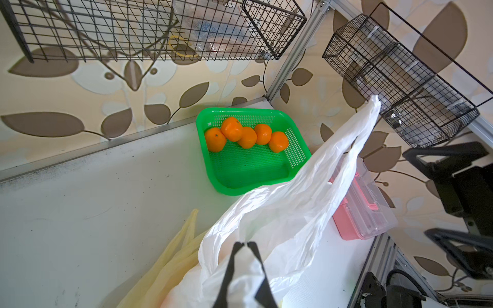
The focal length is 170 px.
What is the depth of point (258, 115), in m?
0.616
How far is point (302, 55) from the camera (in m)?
0.717
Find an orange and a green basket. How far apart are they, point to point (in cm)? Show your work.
Orange: at (262, 130), depth ≈ 61.2 cm
Green basket: at (240, 169), depth ≈ 57.2 cm
Offset across the image ≈ 15.0 cm
Depth offset = 61.2 - 57.2 = 4.0 cm
Straight-line distance = √(offset across the image² + depth offset²) = √(15.0² + 4.0²) = 15.5 cm
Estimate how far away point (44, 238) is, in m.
0.326
